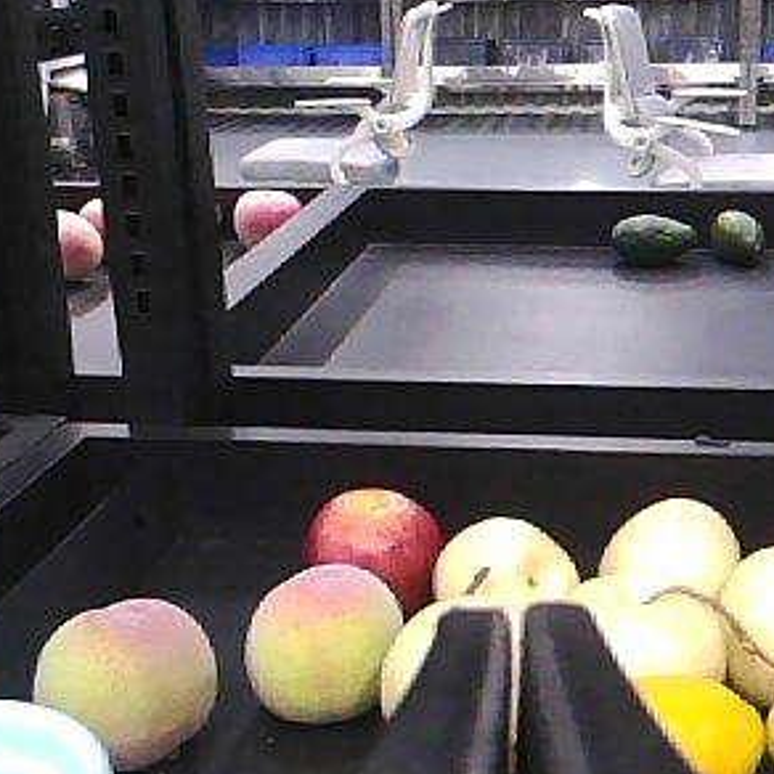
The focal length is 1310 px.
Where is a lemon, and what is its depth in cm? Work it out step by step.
Position in the image: (709, 722)
Endpoints: (669, 677), (753, 773)
Apparent size = sqrt((753 - 669)^2 + (773 - 677)^2) = 128 px
True size ≈ 5.0 cm
Depth = focal length * true size / apparent size = 1310 * 5.0 / 128 = 51.2 cm
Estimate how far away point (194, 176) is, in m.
0.843
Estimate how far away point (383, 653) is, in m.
0.628
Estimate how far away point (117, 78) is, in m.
0.777
